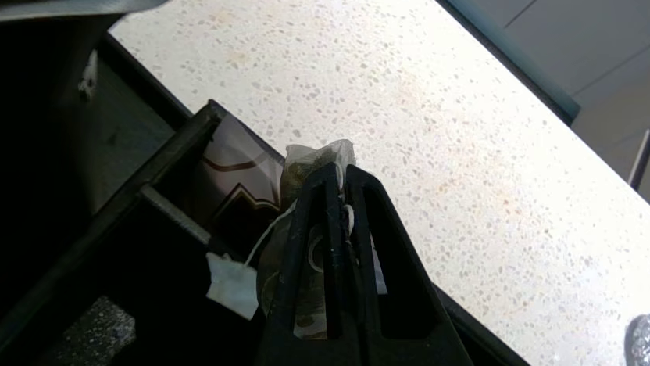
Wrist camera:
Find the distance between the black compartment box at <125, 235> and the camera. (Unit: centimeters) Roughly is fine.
18 centimeters
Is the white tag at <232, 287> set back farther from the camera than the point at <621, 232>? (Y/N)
N
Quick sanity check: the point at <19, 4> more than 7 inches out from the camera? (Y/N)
N
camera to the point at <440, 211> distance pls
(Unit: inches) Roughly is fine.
13 inches
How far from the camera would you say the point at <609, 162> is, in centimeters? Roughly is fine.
132 centimeters
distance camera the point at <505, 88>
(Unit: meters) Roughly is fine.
0.40 meters
